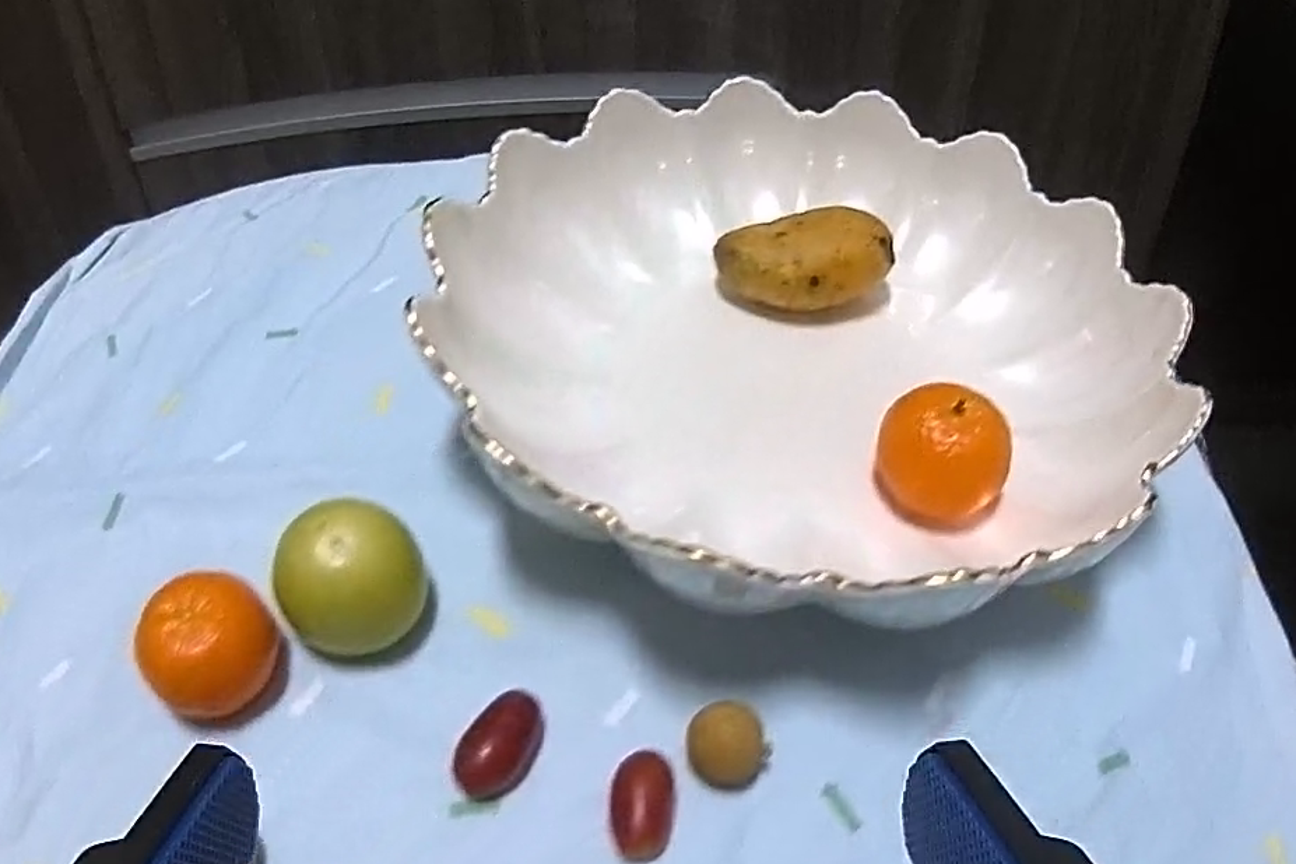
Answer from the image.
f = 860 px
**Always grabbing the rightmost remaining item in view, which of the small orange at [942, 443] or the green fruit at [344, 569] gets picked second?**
the green fruit

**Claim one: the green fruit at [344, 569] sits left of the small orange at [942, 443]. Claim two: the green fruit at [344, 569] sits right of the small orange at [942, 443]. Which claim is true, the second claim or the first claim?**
the first claim

